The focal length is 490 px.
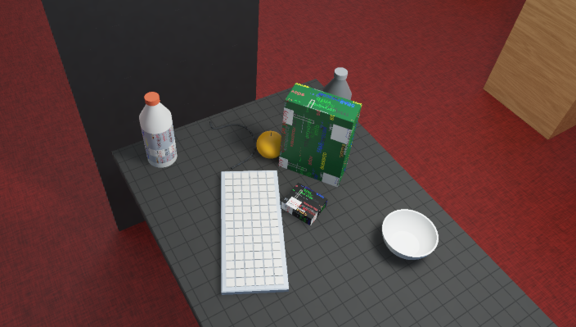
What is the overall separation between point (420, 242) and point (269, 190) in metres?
0.345

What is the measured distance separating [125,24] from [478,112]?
1.904m

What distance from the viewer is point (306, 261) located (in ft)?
3.307

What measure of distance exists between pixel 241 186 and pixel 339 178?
0.222m

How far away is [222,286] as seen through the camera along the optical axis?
0.942m

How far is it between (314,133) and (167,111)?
322 millimetres

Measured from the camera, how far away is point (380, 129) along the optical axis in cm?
244.4

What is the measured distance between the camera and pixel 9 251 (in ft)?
6.082

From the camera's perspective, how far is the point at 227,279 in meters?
0.948

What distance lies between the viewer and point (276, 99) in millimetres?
1324

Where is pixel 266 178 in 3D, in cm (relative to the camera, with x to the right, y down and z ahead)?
(-5.0, 3.4, 112.5)

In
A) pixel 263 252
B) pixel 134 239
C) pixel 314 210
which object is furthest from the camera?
pixel 134 239

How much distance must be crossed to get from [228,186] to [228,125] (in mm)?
206

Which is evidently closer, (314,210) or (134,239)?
(314,210)

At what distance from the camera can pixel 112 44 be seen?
1.365 m

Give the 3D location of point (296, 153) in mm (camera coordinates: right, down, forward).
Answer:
(19, -22, 1114)

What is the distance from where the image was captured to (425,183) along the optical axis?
2232 millimetres

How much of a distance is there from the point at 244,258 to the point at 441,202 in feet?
4.619

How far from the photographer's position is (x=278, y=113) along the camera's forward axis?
128.9cm

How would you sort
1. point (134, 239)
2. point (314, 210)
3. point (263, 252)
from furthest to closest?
point (134, 239) > point (314, 210) > point (263, 252)

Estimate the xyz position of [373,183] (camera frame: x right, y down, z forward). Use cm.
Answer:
(20.1, 4.8, 115.6)
